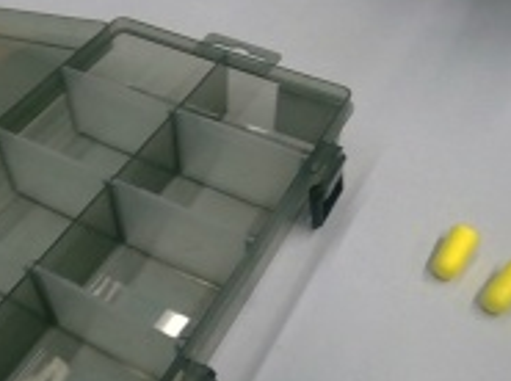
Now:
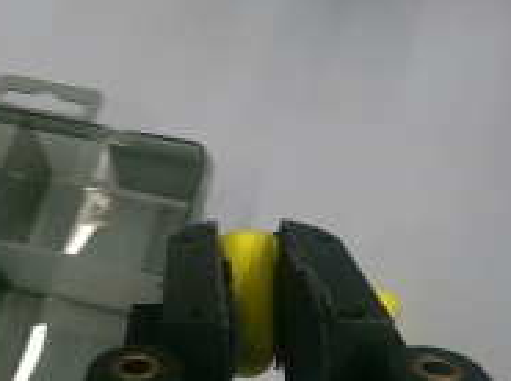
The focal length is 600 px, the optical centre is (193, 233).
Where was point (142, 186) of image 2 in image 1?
[291, 130]
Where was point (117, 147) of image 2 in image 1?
[284, 88]
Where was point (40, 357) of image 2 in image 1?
hidden
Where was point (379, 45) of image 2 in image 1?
[497, 86]
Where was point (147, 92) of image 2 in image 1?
hidden
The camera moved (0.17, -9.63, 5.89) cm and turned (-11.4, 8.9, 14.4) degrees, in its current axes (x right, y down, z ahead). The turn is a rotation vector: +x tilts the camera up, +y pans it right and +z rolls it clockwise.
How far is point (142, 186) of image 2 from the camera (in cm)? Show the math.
In image 1: (291, 130)
Lens distortion: small
With the camera's turn undone = (291, 130) rotated by (11.4, -8.9, -14.4) degrees = (155, -7)
Disparity in y = -7 − 186 = -193 px
Pixels from centre = -7 − 233 = -240 px
Depth = (focal length × move down − pixels from centre × move ahead) / disparity = (600 × (-9.63) − (-240) × 5.89) / (-193) = (-5778 − (-1413.6)) / (-193) = -4364.4 / (-193) = 22.6 cm
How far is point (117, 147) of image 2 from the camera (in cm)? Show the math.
In image 1: (284, 88)
Lens distortion: small
With the camera's turn undone = (284, 88) rotated by (11.4, -8.9, -14.4) degrees = (137, -52)
Disparity in y = -52 − 147 = -199 px
Pixels from centre = -52 − 233 = -285 px
Depth = (focal length × move down − pixels from centre × move ahead) / disparity = (600 × (-9.63) − (-285) × 5.89) / (-199) = (-5778 − (-1678.65)) / (-199) = -4099.35 / (-199) = 20.6 cm
